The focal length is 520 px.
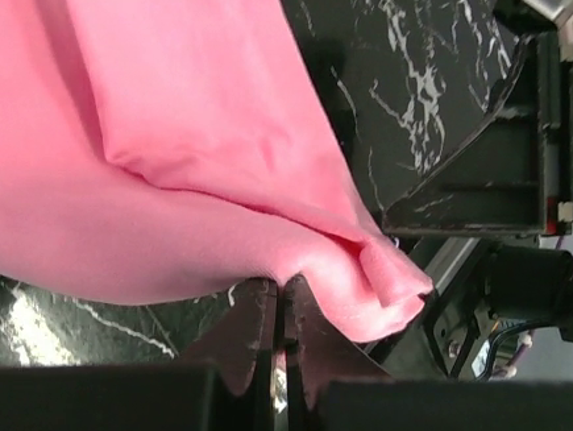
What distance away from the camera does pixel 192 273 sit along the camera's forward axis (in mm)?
167

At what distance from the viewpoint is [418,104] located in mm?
385

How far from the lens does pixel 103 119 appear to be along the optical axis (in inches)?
8.21

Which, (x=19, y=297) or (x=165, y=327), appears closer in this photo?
(x=19, y=297)

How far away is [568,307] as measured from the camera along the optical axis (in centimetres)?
37.2

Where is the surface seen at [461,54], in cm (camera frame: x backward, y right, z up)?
(-42.8, 14.7, 13.4)

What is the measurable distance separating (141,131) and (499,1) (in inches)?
9.11

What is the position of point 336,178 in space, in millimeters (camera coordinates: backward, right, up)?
(-296, 29, 21)

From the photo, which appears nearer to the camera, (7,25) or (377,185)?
(7,25)

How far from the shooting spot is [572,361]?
0.616m

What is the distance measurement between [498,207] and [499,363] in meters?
0.277

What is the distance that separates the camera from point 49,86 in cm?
20.2

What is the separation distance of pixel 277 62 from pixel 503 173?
131mm

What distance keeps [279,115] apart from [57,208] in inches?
4.91

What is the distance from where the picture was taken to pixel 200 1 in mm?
240

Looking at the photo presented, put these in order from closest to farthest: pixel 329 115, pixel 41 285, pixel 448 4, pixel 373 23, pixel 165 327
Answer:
pixel 41 285 → pixel 165 327 → pixel 329 115 → pixel 373 23 → pixel 448 4

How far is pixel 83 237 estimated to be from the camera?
187 mm

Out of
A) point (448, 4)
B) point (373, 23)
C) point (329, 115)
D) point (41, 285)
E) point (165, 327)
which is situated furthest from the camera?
point (448, 4)

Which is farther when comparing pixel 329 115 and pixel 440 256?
pixel 440 256

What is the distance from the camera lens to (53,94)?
20.2 centimetres

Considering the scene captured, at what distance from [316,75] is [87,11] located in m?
0.145

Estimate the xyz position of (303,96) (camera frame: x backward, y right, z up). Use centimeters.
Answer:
(-28.0, 0.9, 6.4)

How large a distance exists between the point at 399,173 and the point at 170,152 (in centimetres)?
19.8
